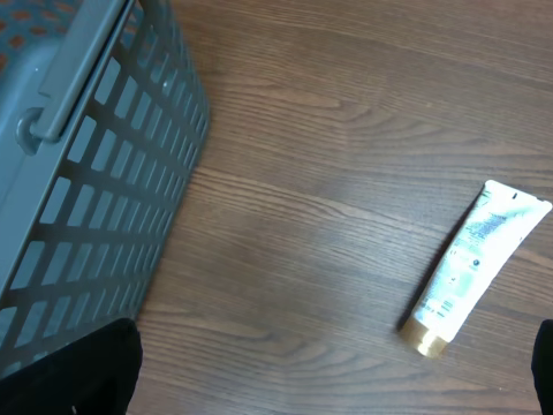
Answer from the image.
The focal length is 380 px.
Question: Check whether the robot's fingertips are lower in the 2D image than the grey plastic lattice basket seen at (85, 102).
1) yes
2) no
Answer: 1)

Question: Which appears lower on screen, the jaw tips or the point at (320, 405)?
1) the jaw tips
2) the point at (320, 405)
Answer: 2)

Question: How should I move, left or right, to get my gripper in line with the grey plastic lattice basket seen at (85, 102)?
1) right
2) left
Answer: 2)

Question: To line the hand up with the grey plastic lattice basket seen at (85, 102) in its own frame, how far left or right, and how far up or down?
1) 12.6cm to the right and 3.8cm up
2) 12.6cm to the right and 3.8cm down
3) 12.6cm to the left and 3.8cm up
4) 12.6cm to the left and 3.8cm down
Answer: 3)

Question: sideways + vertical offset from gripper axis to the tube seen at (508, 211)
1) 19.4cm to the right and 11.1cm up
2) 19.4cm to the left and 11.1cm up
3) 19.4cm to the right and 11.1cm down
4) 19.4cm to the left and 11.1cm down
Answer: 3)

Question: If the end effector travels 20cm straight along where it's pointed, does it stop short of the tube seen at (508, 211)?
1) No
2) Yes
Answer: 2)

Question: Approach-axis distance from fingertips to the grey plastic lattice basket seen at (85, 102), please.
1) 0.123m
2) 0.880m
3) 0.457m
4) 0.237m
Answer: 1)

